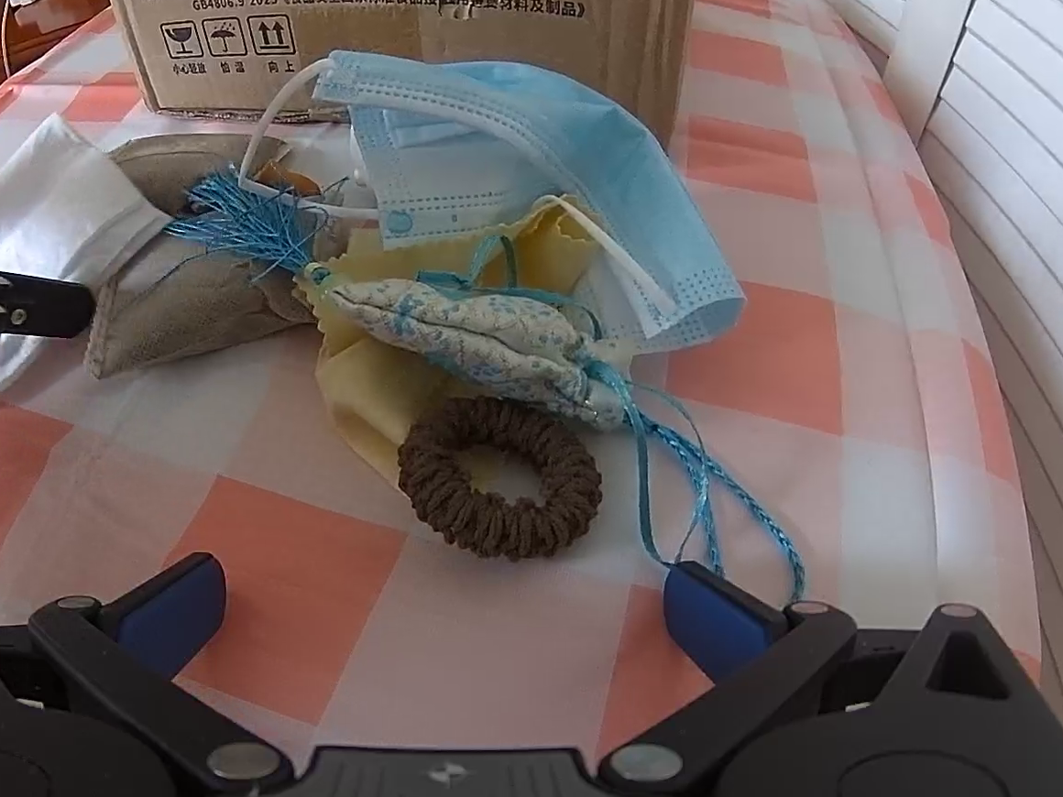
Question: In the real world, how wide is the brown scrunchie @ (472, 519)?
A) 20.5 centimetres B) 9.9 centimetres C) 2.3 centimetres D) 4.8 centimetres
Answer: D) 4.8 centimetres

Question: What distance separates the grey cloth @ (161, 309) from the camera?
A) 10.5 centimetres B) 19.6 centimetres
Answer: B) 19.6 centimetres

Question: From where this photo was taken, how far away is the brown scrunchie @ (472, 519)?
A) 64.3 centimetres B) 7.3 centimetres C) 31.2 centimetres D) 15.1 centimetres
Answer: D) 15.1 centimetres

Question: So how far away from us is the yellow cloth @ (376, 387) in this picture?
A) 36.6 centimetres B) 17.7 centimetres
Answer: B) 17.7 centimetres

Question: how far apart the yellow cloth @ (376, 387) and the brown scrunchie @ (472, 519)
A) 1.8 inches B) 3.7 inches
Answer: A) 1.8 inches

